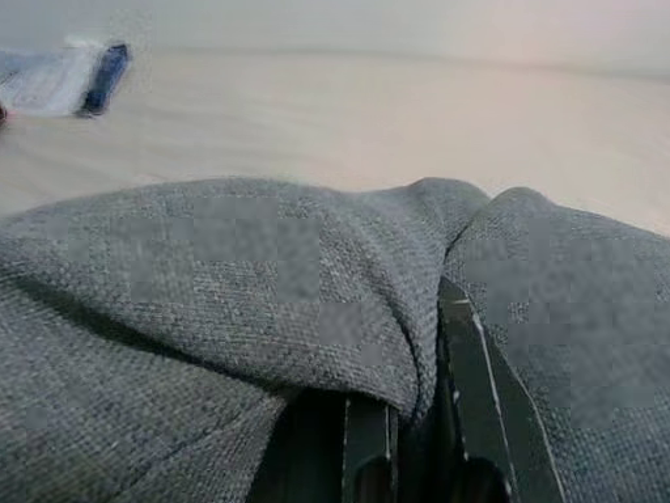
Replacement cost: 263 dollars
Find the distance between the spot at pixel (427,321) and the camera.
78 millimeters
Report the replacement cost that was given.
The replacement cost is 263 dollars.
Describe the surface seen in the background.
A plain, pale beige surface
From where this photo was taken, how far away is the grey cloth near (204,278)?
73 millimeters
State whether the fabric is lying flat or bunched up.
Bunched up, with folds
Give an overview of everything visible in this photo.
A grey woven cloth fills the lower part of the view, bunched around the dark jaws of a gripper. Behind it is a plain pale surface, with a blurry whitish and dark blue item at the upper left.
